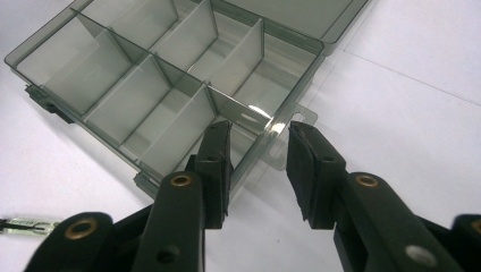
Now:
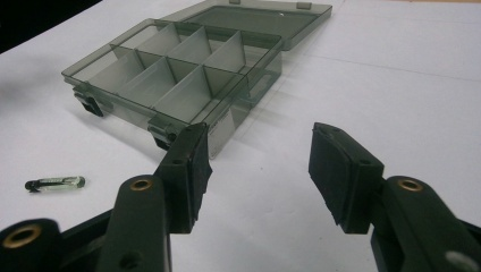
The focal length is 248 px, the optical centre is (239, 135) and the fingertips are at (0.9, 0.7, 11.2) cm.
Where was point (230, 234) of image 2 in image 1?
out of view
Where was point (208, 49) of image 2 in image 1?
[213, 31]
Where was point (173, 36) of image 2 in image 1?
[164, 4]
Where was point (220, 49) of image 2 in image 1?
[233, 54]
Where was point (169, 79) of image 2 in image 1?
[162, 85]
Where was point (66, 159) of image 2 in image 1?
[34, 184]
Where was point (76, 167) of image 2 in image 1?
[48, 199]
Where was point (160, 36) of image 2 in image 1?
[145, 5]
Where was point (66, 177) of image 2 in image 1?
[38, 220]
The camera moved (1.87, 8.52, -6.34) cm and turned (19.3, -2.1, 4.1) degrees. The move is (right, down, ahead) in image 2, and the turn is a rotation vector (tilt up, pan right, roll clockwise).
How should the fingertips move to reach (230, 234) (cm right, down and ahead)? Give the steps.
Match in image 1: out of view, so can't triangulate
Depth by eye: about 15.8 cm
Right of the camera = (x - centre x) * depth / focal length = (230 - 239) * 15.8 / 248 = -0.6 cm
Down from the camera = (y - centre y) * depth / focal length = (234 - 135) * 15.8 / 248 = 6.3 cm
From the fingertips = (right, down, depth) - fingertips = (-0.6, 6.3, 15.8) - (0.9, 0.7, 11.2) = (-1.5, 5.6, 4.6) cm
Between the fingers? no
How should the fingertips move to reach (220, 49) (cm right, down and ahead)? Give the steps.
Match in image 1: (233, 54)
Lens distortion: small
With the camera's turn undone = (233, 54) rotated by (-19.3, 2.1, -4.1) degrees = (240, 140)
Disparity in y = 140 - 49 = 91 px
Pixels from centre = 140 - 135 = 5 px
Depth = (focal length * move down - pixels from centre * move ahead) / disparity = (248 * 8.52 - 5 * (-6.34)) / 91 = (2112.96 - (-31.7)) / 91 = 2144.66 / 91 = 23.6 cm
Right of the camera: about -1.8 cm
Down from the camera: about -8.3 cm
From the fingertips = (right, down, depth) - fingertips = (-1.8, -8.3, 23.6) - (0.9, 0.7, 11.2) = (-2.7, -9.0, 12.4) cm
Between the fingers? no
